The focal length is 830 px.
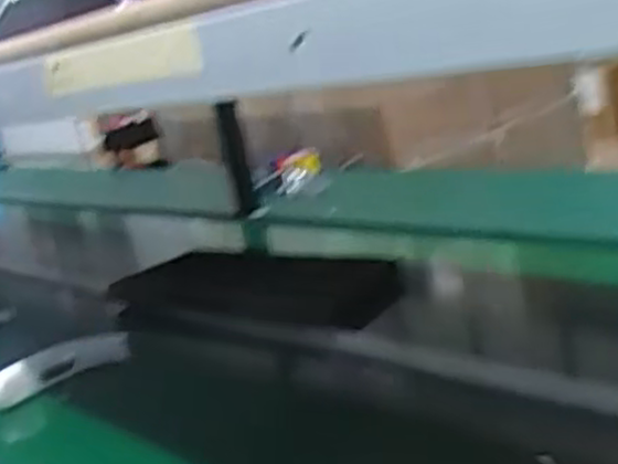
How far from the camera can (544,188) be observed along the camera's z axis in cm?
151.5

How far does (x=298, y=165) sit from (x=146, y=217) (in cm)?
55.4

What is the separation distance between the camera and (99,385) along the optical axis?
1202 mm

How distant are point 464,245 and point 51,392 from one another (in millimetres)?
705

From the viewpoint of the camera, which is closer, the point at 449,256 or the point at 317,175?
the point at 449,256

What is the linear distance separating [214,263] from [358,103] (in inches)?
43.05

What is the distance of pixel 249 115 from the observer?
2.520 m

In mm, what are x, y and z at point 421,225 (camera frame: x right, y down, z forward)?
(207, -11, 1552)

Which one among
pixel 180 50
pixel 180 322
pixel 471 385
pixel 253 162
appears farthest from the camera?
pixel 253 162

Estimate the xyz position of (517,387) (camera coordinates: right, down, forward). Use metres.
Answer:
(0.213, 0.159, 0.865)

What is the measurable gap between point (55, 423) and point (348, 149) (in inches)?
55.88

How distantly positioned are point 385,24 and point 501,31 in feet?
0.155

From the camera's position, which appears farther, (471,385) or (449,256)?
(449,256)

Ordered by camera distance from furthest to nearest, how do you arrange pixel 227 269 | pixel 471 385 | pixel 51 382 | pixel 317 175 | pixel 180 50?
pixel 317 175 → pixel 227 269 → pixel 51 382 → pixel 471 385 → pixel 180 50

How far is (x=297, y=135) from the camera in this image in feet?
8.006

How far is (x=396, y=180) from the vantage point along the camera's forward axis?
77.33 inches

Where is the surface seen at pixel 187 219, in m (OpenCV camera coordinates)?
(-0.326, -0.034, 2.214)

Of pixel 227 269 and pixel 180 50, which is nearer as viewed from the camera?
pixel 180 50

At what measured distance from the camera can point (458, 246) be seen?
141.9 centimetres

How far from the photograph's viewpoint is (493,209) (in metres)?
1.512

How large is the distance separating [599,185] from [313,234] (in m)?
0.552

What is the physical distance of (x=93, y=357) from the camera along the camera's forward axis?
120.7 cm

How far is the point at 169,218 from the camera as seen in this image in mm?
2292
